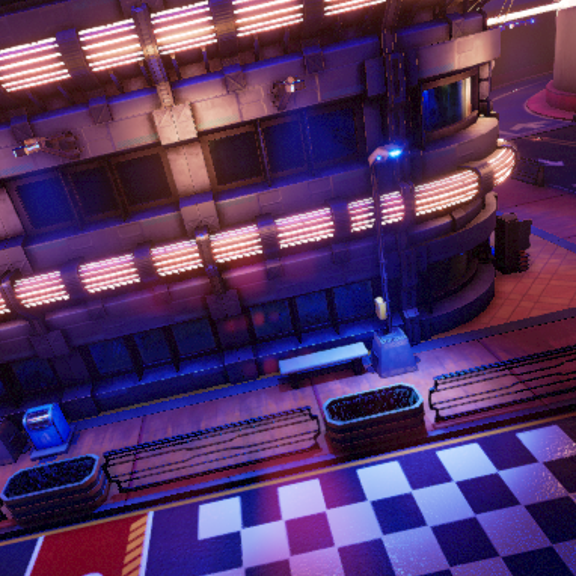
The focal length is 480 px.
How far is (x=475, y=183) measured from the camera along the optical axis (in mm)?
12896

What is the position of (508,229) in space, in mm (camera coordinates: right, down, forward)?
(7492, -1877, 17188)

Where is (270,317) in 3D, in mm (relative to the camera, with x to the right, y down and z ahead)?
(-553, 952, 14671)

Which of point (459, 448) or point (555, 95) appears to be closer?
point (459, 448)

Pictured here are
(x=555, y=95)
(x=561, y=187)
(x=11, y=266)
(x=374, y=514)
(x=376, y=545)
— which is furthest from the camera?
(x=555, y=95)

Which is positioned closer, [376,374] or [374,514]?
[374,514]

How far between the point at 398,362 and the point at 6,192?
36.4 ft

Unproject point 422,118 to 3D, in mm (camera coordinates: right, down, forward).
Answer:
(3308, -4121, 12685)

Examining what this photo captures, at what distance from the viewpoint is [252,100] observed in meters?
11.8

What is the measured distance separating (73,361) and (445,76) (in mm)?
12696

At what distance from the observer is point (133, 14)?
10.1 m

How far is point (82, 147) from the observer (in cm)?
1158

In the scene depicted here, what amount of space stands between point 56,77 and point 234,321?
7.38 meters

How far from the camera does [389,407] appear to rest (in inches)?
428

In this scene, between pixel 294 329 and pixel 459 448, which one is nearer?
pixel 459 448

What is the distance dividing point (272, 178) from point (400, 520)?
8759mm

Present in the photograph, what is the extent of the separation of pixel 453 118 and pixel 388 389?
7606 millimetres

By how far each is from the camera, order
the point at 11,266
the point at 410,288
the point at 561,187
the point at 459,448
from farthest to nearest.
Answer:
1. the point at 561,187
2. the point at 410,288
3. the point at 11,266
4. the point at 459,448

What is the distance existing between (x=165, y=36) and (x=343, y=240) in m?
6.34

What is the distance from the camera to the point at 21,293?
1175cm

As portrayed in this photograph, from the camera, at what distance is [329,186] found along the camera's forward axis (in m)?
12.8

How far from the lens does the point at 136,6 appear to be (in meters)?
10.3

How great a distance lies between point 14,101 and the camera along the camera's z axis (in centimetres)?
1081
